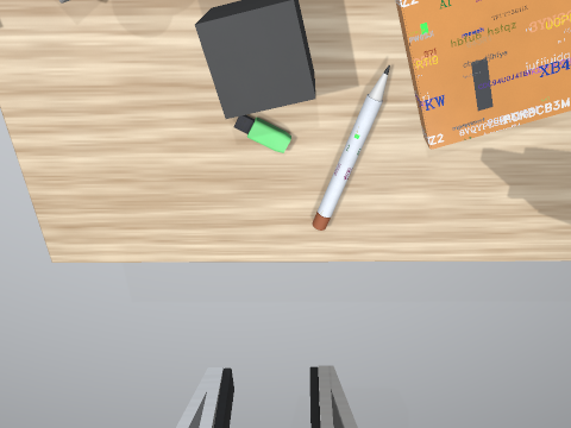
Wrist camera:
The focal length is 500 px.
What distance separates the surface at (547, 394) from the surface at (527, 182)? Use a full sentence.

distance from the surface at (547, 394) to the surface at (527, 182) is roughly 59.7 inches

What's the length of the vector from the plug @ (263, 132) to the marker @ (351, 152)? Use a full sentence.

The 3D distance between the plug @ (263, 132) and the marker @ (351, 152) comes to 2.7 inches.

How far back from the lens is the marker @ (351, 152)? Use a full sentence.

As far as I can tell, the marker @ (351, 152) is 14.9 inches from the camera.

How far back from the lens is the surface at (547, 394)? Use a full sentence.

Relative to the camera, the surface at (547, 394) sits at a depth of 63.7 inches.

distance from camera to the plug @ (263, 132)? Use a full sentence.

From the lens, the plug @ (263, 132) is about 14.8 inches away.

Checking: how far is the cube @ (257, 55) from my camera right now? Use a full sentence.

The estimated depth of the cube @ (257, 55) from the camera is 11.7 inches.

Of the surface at (395, 167) and the surface at (152, 301), which is a longer way from the camera? Use a full sentence.

As for the surface at (395, 167) and the surface at (152, 301), the farther away is the surface at (152, 301).

What's the range from the camera to the surface at (527, 182)? Use a full sentence.

The depth of the surface at (527, 182) is 15.8 inches.

